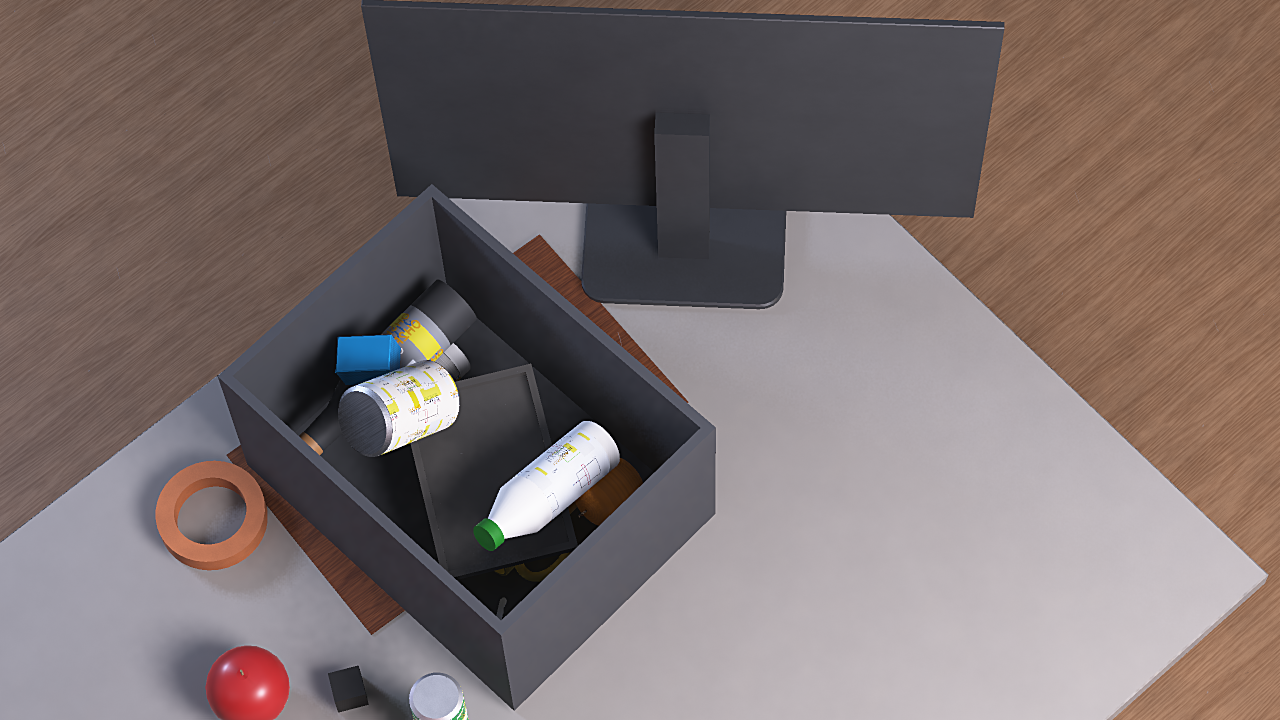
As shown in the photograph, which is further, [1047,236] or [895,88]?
[1047,236]

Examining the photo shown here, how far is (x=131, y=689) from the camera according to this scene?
10.385ft

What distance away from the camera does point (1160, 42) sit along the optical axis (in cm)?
417.3

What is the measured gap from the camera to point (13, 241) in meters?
4.077

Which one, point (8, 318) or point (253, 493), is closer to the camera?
point (253, 493)

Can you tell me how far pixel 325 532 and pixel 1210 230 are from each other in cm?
140.6

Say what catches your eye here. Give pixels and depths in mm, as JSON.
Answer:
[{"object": "can", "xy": [398, 408], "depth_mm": 3074}, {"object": "cube", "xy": [348, 689], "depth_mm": 3126}]

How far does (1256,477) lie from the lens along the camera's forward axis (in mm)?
3895

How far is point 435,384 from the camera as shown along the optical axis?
312.0 cm

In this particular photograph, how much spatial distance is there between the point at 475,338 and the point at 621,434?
0.671ft

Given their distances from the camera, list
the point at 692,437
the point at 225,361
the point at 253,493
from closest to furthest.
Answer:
the point at 692,437 → the point at 253,493 → the point at 225,361

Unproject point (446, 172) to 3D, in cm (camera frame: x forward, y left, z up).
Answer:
(326.3, 20.5, 19.9)

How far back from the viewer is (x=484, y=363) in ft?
10.867

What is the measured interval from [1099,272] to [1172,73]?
1.058ft

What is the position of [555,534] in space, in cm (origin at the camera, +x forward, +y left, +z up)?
(313.9, 8.6, -17.8)

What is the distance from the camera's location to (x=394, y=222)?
3143 millimetres

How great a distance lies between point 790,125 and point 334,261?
107.9 centimetres

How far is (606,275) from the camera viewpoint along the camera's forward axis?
3348 mm
